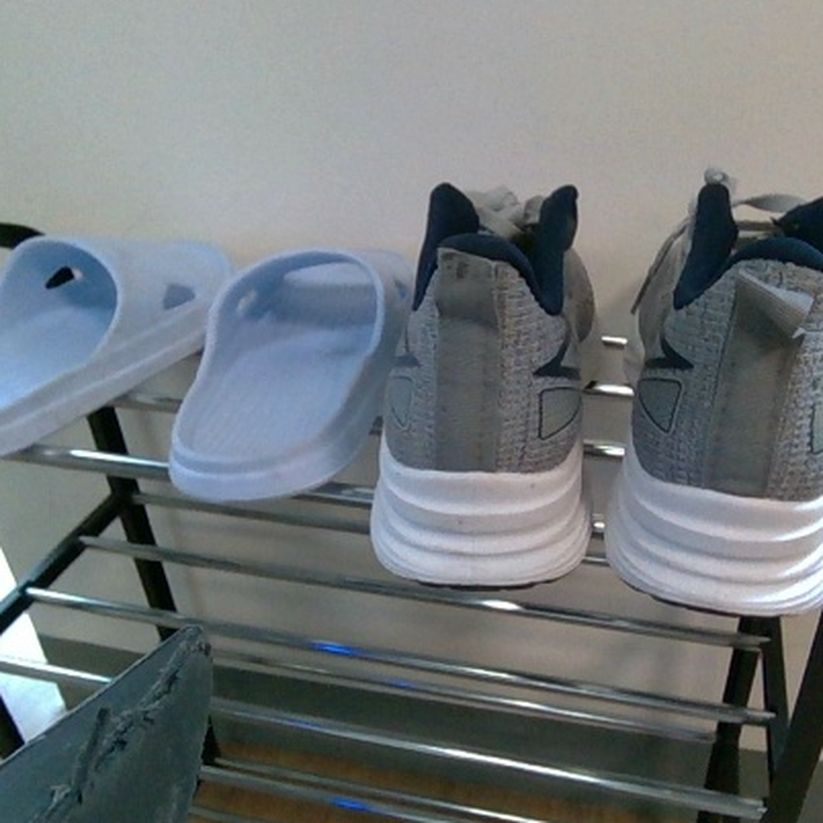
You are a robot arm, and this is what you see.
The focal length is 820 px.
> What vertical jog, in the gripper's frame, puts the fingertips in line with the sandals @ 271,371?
3.4 inches down
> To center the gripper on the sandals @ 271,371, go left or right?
left
